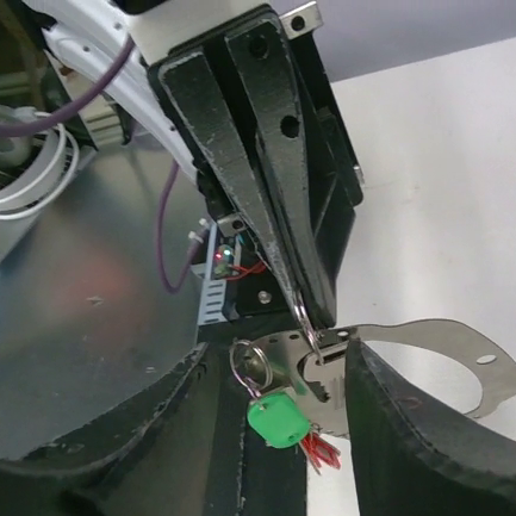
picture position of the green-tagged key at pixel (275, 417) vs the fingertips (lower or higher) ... lower
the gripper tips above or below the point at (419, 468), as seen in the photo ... above
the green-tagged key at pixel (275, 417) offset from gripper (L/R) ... left: 0.003 m
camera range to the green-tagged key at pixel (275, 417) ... 0.229 m
